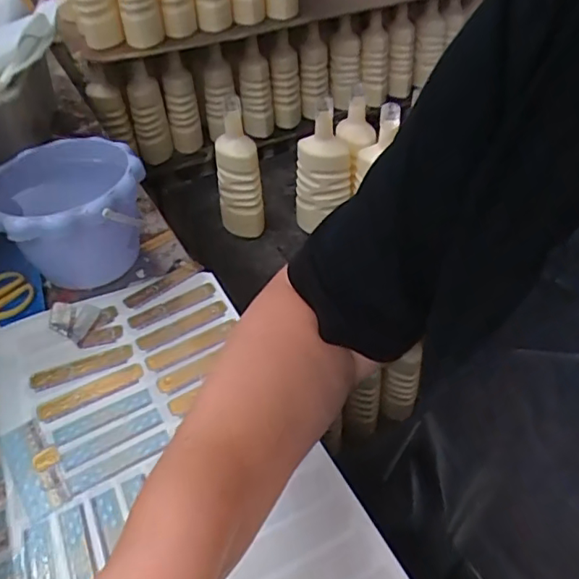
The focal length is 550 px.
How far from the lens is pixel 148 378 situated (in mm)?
494

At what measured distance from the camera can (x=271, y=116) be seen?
4.719ft

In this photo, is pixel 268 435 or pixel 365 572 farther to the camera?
pixel 365 572

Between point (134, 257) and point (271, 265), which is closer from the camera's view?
point (134, 257)

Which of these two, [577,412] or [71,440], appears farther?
[71,440]

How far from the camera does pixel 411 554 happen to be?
0.39 meters

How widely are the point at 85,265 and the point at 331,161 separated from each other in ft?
1.76

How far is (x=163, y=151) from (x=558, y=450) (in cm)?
125.3

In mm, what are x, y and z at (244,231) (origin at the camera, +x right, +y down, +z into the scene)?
(-85, -112, 1051)

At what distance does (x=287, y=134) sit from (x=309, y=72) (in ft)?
0.54

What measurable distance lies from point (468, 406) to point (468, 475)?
0.118 feet

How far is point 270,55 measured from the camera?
1364 millimetres

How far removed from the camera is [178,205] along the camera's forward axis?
3.920ft

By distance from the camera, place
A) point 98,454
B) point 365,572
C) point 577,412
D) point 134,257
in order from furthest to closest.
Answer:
point 134,257 → point 98,454 → point 365,572 → point 577,412

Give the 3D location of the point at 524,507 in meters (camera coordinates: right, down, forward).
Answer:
(0.109, 0.101, 0.254)

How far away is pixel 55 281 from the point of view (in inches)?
22.87

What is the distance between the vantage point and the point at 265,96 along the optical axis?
1.40m

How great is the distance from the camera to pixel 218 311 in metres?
0.55

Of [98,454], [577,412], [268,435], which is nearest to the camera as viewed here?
[577,412]

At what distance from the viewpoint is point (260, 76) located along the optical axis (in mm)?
1371

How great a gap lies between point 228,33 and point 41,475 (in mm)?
1160

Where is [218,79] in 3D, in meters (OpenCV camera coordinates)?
(-0.171, -0.505, 1.316)

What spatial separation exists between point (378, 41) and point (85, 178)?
3.406ft
